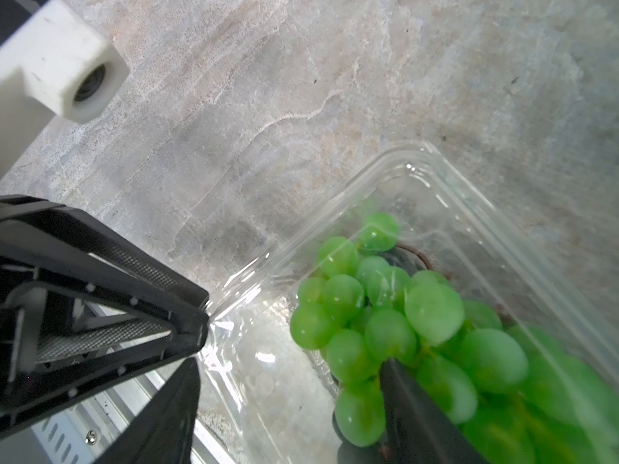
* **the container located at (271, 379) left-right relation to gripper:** left
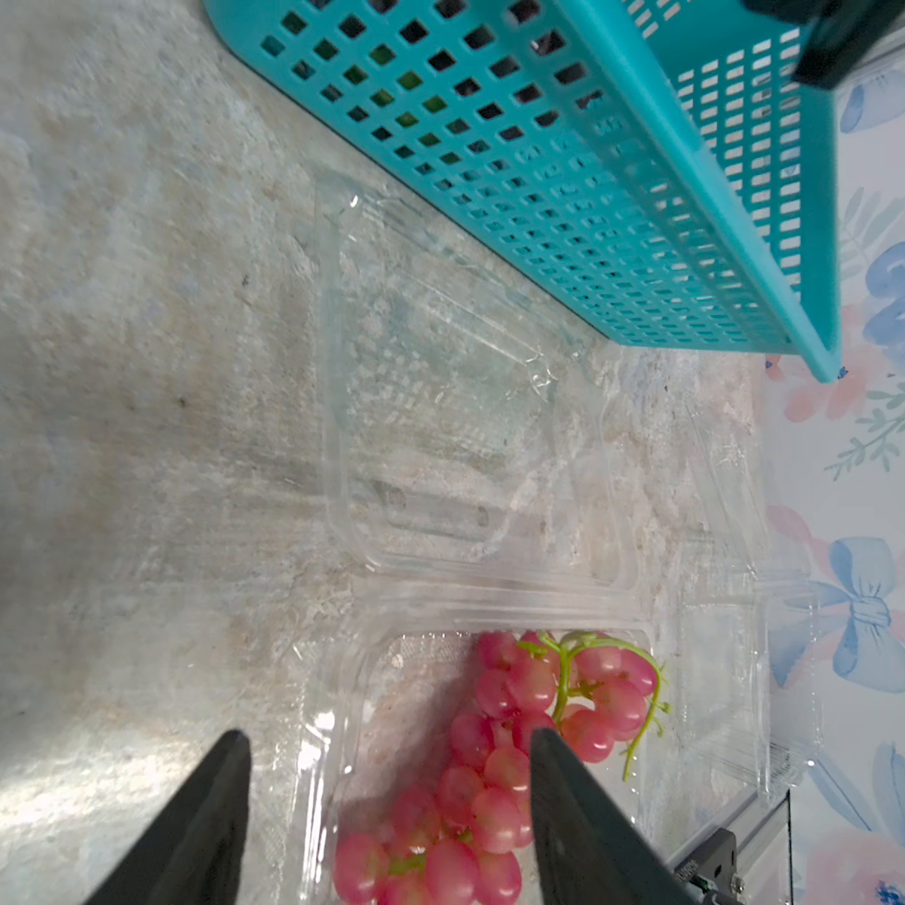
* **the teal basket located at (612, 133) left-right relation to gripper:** right
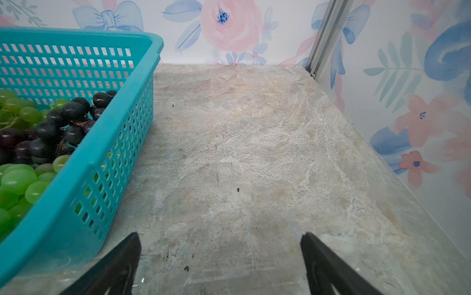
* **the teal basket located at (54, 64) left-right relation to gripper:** left
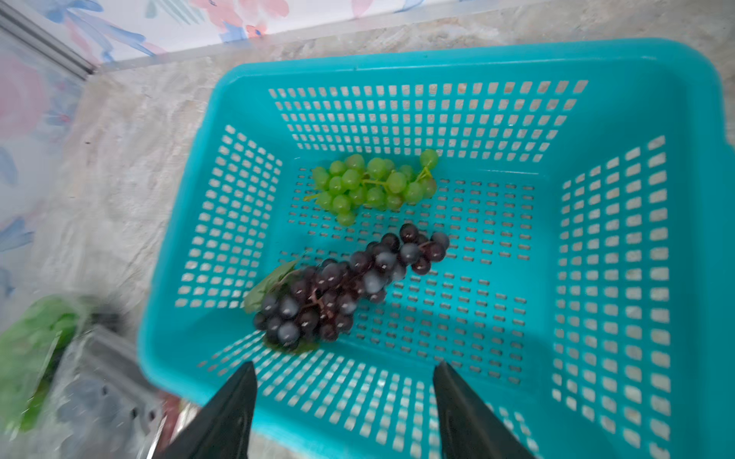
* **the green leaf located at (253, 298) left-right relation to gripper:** left
